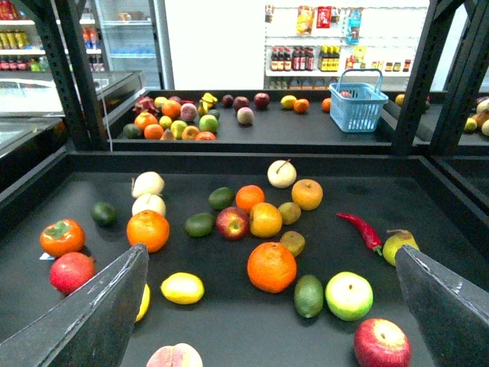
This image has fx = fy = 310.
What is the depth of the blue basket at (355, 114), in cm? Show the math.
Real size ≈ 25.7 cm
Edges: (331, 100), (387, 100)
Size in pixels = 387 − 331 = 56 px
Depth = focal length × real size ÷ size in pixels = 310 × 25.7 ÷ 56 = 142.3 cm
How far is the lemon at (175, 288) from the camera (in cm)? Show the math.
Real size ≈ 8.3 cm
Edges: (160, 288), (203, 288)
Size in pixels = 203 − 160 = 43 px
Depth = focal length × real size ÷ size in pixels = 310 × 8.3 ÷ 43 = 59.8 cm
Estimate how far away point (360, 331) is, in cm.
48.6
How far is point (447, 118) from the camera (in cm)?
97.8
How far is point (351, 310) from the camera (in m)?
0.529
